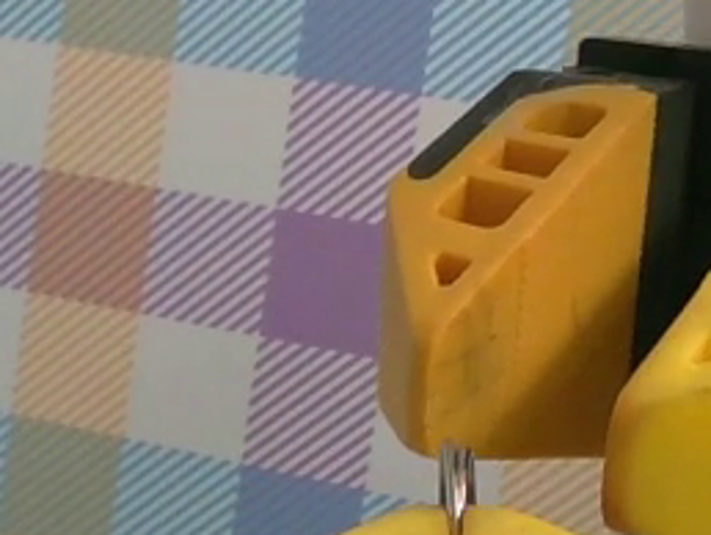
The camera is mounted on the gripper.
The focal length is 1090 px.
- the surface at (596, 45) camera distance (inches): 7.0
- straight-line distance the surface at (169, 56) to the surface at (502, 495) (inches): 14.5
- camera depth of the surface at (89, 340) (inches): 30.8
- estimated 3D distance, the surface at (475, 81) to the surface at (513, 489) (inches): 10.4
